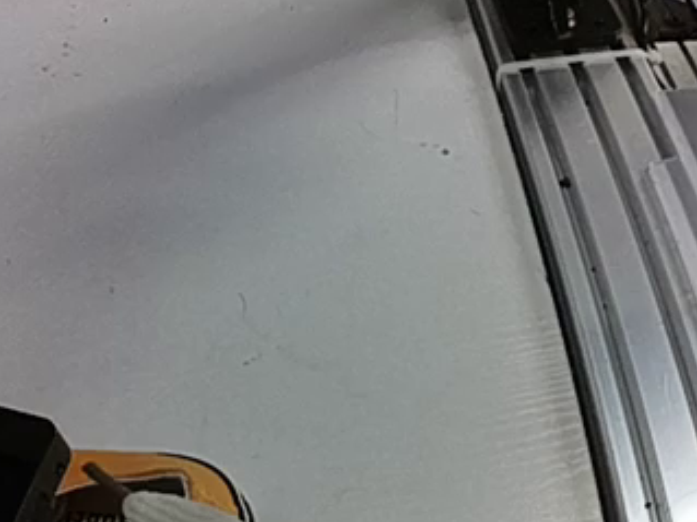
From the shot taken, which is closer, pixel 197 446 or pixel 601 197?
pixel 197 446

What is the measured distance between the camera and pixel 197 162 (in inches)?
16.66

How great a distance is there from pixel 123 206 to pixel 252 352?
0.422 ft

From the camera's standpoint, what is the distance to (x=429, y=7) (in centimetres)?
47.4

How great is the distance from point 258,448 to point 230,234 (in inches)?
4.76

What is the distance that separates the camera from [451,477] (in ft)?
0.997

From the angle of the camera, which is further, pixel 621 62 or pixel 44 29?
pixel 44 29

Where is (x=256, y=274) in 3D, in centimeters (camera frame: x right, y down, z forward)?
(-4.6, 0.6, 37.4)

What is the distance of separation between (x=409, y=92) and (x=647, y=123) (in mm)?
139

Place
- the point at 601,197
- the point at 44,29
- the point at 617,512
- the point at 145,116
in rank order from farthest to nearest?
1. the point at 44,29
2. the point at 145,116
3. the point at 601,197
4. the point at 617,512

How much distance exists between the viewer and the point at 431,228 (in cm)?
37.6

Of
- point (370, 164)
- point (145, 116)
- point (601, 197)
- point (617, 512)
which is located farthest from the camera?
point (145, 116)

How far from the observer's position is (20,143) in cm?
45.9

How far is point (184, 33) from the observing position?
1.619 ft

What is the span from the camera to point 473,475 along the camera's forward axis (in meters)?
0.303

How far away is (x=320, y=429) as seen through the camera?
0.324m

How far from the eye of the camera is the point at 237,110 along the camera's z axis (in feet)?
1.452

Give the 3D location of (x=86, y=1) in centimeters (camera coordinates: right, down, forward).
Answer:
(-20.6, -20.7, 54.0)

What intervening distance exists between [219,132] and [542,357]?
23.0 cm

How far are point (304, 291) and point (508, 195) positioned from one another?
4.59 inches

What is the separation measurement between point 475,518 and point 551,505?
0.107 ft

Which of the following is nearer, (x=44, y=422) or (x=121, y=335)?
(x=44, y=422)

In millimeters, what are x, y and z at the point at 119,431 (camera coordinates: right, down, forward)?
(-109, 80, 336)
